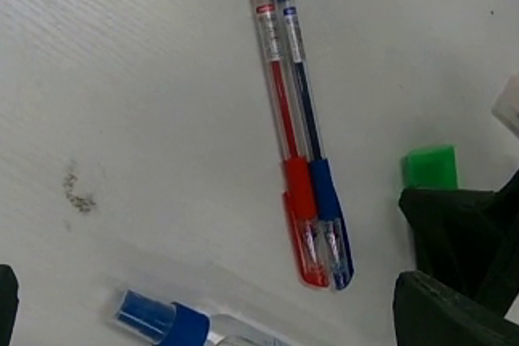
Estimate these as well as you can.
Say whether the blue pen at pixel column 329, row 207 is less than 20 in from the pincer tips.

Yes

